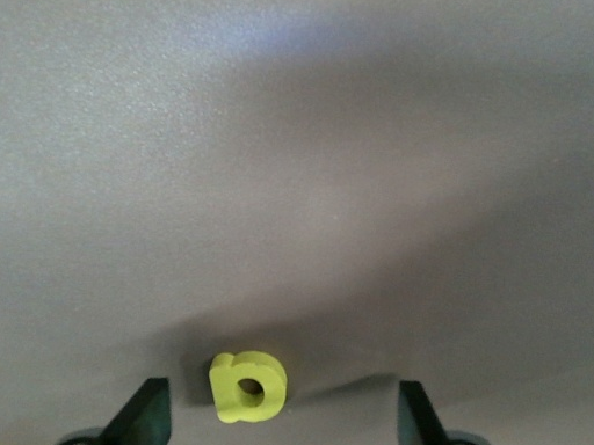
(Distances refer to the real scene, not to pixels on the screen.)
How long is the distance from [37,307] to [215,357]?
63 mm

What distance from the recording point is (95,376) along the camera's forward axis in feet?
0.529

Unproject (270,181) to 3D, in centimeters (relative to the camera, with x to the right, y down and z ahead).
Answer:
(-0.8, -1.2, 13.6)

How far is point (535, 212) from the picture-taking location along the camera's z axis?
133mm

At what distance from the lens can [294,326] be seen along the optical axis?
0.492ft

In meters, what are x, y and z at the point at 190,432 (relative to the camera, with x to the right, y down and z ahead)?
(-0.039, 0.078, 0.166)

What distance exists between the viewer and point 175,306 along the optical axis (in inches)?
5.95

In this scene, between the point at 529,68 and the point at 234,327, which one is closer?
the point at 529,68

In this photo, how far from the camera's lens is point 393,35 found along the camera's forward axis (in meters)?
0.122

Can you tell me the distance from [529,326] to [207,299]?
0.351ft

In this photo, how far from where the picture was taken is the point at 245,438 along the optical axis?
16.5 centimetres

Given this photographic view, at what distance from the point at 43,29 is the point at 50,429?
139 millimetres

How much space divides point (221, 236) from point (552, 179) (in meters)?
0.102

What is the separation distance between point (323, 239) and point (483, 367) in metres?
0.072

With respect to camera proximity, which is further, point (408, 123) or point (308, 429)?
point (308, 429)

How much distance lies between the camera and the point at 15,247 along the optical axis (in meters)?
0.149

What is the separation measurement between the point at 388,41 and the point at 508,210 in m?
0.061

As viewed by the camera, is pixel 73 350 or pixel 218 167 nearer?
pixel 218 167

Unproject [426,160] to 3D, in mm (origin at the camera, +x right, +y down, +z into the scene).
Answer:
(38, -18, 131)

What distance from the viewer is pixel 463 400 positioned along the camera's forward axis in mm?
154

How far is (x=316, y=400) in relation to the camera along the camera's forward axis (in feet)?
0.519
